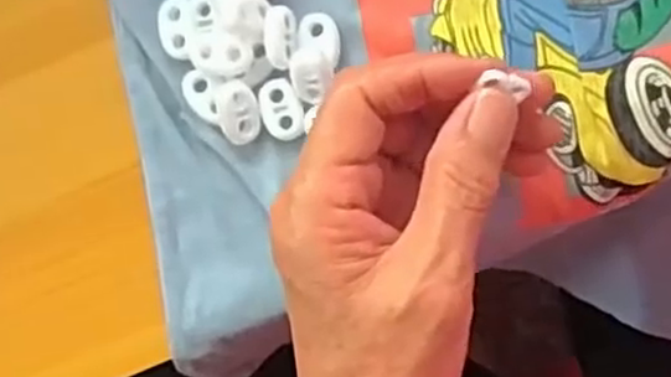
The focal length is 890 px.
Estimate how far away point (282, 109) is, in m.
0.324
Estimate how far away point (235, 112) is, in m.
0.321
